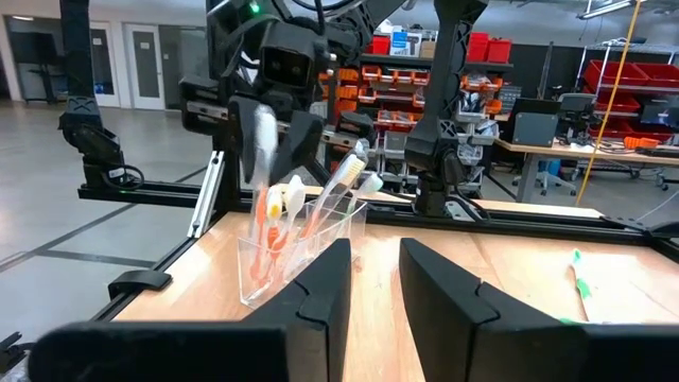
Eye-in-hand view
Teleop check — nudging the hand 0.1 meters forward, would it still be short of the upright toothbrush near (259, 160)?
Yes
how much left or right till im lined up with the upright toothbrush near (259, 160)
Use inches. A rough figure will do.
About 3 inches left, I think.
